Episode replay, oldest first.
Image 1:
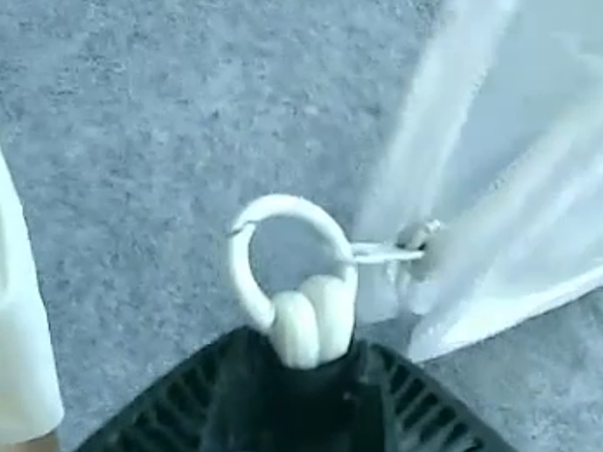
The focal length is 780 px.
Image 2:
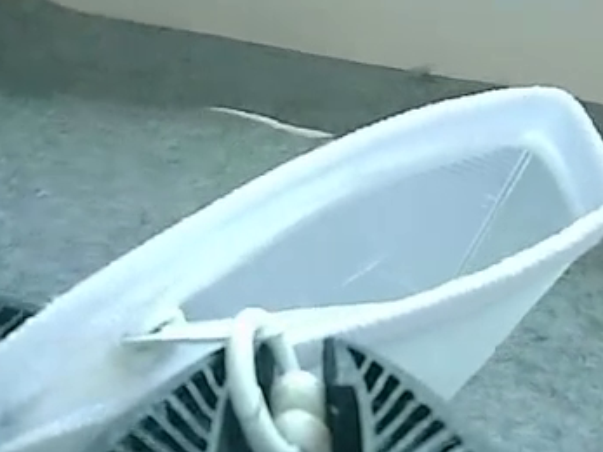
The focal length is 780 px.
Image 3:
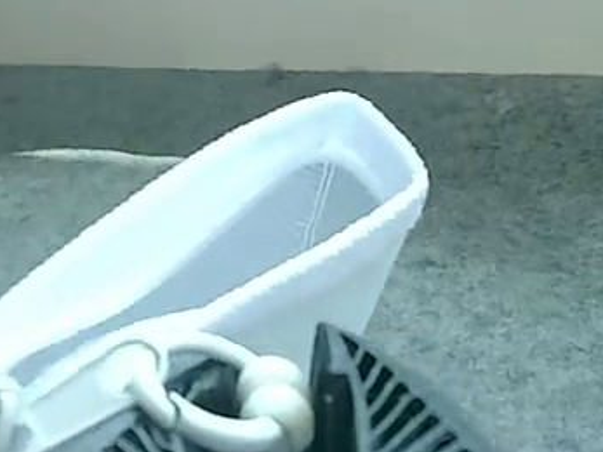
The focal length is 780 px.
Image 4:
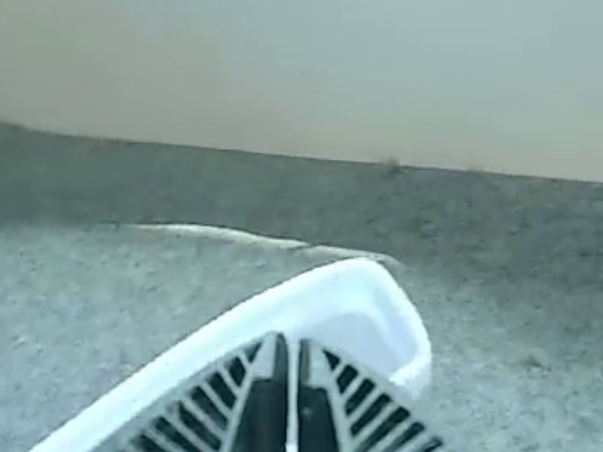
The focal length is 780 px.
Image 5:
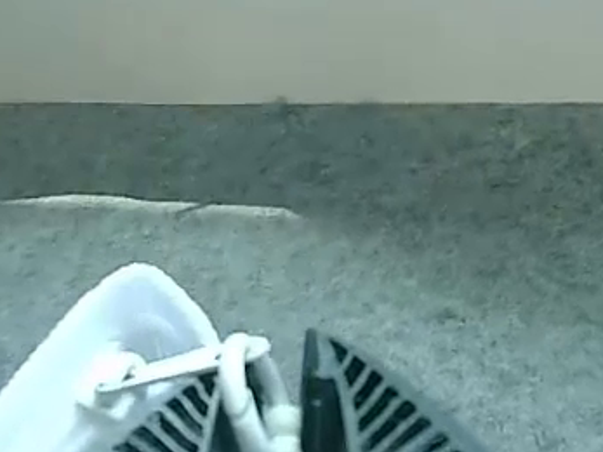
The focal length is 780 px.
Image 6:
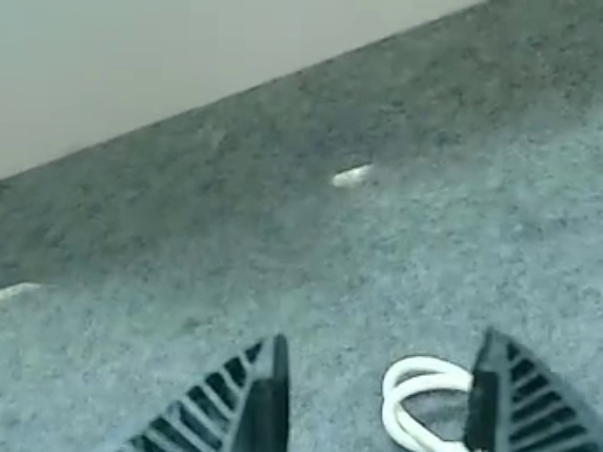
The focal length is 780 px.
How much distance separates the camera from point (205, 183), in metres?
~0.437m
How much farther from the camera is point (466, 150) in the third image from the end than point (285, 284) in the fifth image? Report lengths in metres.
0.133m
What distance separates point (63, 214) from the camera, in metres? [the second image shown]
~0.456m
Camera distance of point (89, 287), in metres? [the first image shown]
~0.264m
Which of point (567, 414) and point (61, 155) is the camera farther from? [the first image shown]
Point (61, 155)
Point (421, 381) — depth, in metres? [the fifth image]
~0.319m
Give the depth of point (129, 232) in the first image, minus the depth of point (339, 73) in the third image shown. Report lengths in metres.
-0.174m
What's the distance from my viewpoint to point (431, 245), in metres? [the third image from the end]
~0.463m
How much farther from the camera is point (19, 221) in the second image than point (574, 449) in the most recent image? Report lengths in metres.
0.365m
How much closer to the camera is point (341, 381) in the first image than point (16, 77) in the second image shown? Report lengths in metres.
0.473m
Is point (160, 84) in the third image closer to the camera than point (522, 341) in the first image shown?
No
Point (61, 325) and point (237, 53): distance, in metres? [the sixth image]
~0.177m
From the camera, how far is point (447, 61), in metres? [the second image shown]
~0.513m
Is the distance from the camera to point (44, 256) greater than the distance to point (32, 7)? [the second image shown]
No
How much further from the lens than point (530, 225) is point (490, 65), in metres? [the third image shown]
~0.101m
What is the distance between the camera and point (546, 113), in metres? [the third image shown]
~0.386m
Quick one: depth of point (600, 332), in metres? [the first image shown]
~0.270m
